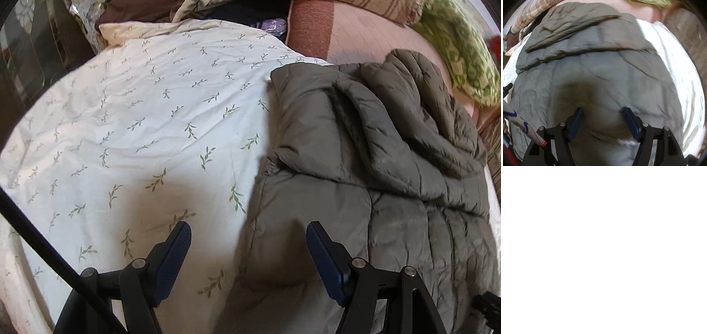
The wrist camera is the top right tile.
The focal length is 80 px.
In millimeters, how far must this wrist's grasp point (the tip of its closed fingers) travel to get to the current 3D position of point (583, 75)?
68

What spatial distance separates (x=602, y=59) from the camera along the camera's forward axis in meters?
0.141

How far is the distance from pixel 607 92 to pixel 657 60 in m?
0.137

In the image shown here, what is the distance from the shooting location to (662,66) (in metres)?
0.131

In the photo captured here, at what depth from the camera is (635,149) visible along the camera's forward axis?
0.081 m

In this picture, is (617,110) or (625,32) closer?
(617,110)

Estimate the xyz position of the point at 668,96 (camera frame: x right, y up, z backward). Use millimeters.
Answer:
(117, -15, -105)

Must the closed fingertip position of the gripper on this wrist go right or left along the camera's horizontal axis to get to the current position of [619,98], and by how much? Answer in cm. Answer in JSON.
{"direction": "right", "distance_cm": 2.2}

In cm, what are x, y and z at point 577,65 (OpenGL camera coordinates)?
(-5.0, 4.4, -14.1)

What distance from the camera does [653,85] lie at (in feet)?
0.380

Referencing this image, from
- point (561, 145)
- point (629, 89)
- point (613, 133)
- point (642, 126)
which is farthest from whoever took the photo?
point (629, 89)

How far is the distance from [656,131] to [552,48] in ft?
0.751

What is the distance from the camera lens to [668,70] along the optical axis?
0.127 m

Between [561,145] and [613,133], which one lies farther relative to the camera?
[613,133]

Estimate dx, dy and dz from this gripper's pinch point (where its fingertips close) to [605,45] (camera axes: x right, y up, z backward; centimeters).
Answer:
(0.1, 11.8, -0.6)

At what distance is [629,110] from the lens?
3.86 inches

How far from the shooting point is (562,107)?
0.110 meters

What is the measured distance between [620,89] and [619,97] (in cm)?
1.2

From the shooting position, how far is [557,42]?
0.130 m

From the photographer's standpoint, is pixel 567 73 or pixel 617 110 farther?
pixel 567 73

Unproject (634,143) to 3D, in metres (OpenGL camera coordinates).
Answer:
(0.043, -0.078, -0.084)

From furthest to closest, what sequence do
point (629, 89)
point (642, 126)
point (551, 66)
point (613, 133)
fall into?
point (551, 66)
point (629, 89)
point (613, 133)
point (642, 126)

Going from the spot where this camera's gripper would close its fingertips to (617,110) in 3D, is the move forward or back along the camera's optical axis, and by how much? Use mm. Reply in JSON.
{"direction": "back", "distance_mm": 24}

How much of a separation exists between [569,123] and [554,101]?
0.209 feet

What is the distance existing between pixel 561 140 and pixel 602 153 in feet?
0.214

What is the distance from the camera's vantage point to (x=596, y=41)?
0.132m
